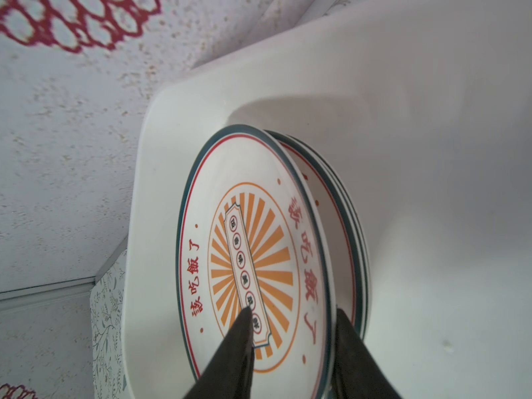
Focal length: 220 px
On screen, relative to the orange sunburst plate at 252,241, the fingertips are lower.
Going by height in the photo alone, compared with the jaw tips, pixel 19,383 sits lower.
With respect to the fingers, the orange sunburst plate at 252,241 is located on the left.
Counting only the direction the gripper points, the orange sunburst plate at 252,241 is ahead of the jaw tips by 6.6 centimeters.
